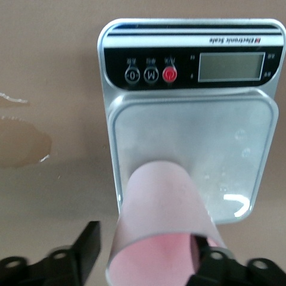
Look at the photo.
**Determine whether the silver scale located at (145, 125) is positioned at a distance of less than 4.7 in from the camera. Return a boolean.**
False

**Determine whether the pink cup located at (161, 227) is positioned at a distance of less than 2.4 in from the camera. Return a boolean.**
False

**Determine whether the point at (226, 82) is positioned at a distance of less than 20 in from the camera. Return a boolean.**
True

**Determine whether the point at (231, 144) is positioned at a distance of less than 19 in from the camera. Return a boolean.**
True

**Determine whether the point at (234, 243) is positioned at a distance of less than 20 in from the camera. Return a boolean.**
True

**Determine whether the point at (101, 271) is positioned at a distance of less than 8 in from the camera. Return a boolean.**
False

